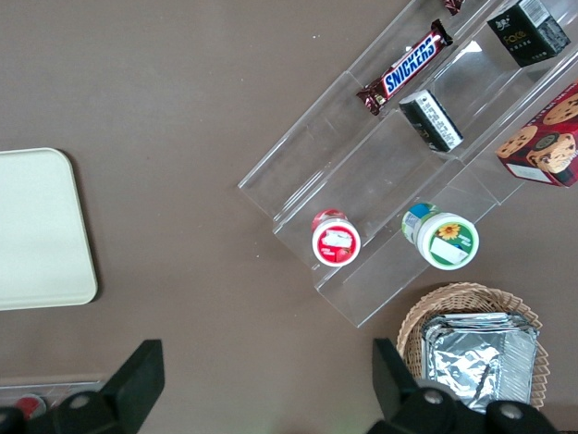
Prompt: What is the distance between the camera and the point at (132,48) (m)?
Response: 0.530 m.

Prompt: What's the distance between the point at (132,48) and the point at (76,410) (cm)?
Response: 56.0 cm.

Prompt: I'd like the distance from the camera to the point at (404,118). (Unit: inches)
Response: 21.2 in.

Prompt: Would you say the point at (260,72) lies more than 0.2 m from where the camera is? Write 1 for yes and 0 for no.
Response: 1

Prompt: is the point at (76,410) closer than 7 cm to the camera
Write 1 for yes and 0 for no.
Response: 0

